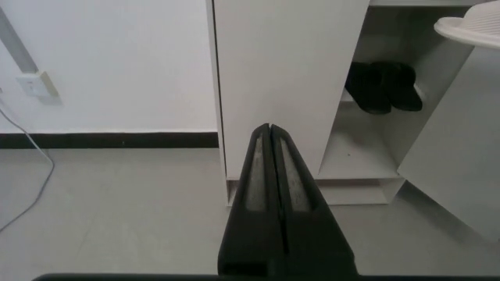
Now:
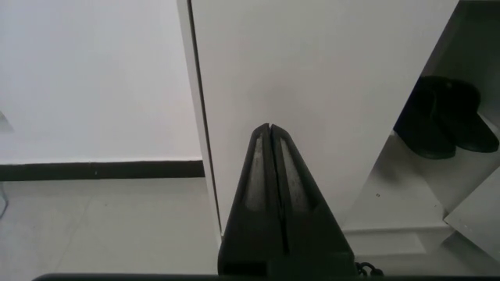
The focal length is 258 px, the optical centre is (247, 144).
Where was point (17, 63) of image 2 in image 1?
[74, 50]
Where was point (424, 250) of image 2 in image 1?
[385, 200]
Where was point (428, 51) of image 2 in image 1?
[357, 37]
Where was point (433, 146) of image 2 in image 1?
[376, 105]
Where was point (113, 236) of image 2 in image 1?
[141, 188]
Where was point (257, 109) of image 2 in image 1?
[255, 73]
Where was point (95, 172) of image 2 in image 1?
[123, 142]
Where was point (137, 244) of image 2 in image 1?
[160, 194]
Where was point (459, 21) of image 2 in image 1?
[405, 21]
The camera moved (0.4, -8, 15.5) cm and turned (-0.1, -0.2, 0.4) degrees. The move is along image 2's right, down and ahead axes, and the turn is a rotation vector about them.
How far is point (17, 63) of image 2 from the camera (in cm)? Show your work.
Match in image 1: (74, 50)
Lens distortion: small
Corrected for the turn = (74, 50) rotated by (0.1, 0.2, -0.4) degrees = (75, 51)
Disparity in x = 75 − 17 = 58 px
Pixels from centre = 75 − 247 = -172 px
Depth = (focal length × move right − pixels from centre × move ahead) / disparity = (258 × 0.4 − (-172) × 15.5) / 58 = (103.2 − (-2666)) / 58 = 2769.2 / 58 = 47.7 cm
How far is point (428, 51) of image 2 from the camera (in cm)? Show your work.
Match in image 1: (357, 37)
Lens distortion: small
Corrected for the turn = (357, 37) rotated by (0.1, 0.2, -0.4) degrees = (357, 36)
Disparity in x = 357 − 428 = -71 px
Pixels from centre = 357 − 247 = 110 px
Depth = (focal length × move right − pixels from centre × move ahead) / disparity = (258 × 0.4 − 110 × 15.5) / (-71) = (103.2 − 1705) / (-71) = -1601.8 / (-71) = 22.6 cm
